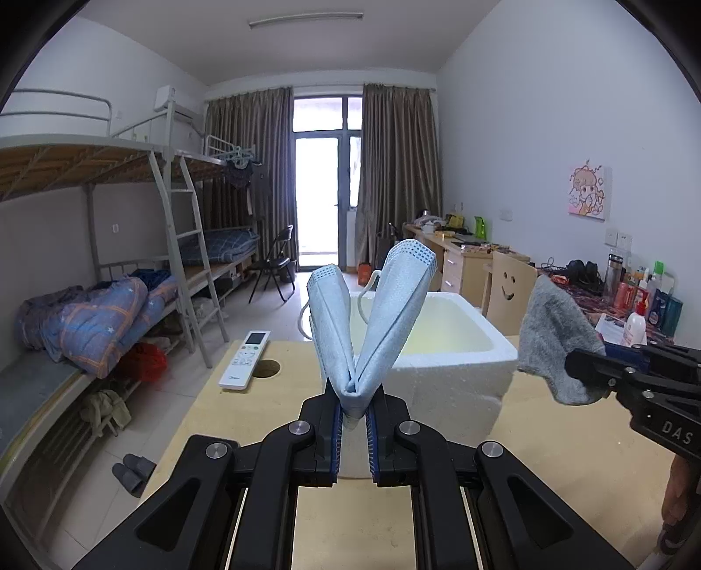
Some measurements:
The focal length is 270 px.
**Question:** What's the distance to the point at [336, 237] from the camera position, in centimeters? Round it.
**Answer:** About 374cm

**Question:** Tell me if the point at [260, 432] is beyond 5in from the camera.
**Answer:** Yes

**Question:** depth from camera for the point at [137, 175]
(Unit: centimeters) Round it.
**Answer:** About 161cm

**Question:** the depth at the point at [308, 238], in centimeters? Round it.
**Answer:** About 372cm

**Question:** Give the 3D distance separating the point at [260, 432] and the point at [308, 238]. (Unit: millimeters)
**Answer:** About 3620mm

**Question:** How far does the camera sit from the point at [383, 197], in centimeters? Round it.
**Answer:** About 332cm

